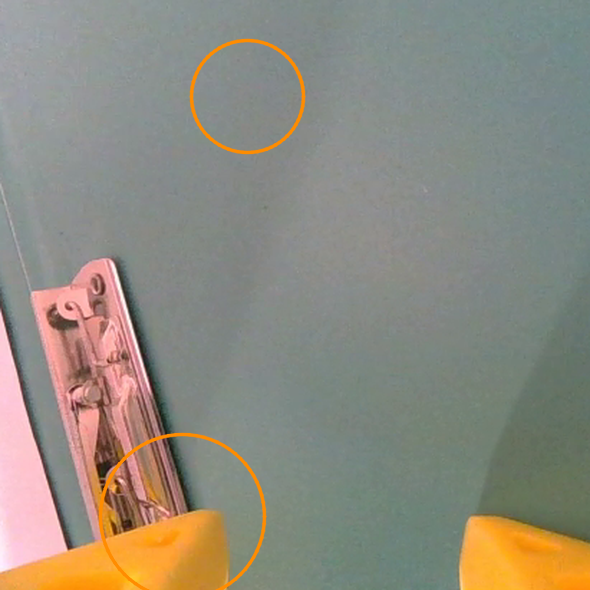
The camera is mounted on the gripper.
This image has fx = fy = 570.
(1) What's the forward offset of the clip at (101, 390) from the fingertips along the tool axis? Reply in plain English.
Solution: It's 2.3 inches.
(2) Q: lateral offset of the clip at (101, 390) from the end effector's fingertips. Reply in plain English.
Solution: Estimate: 2.6 inches left.
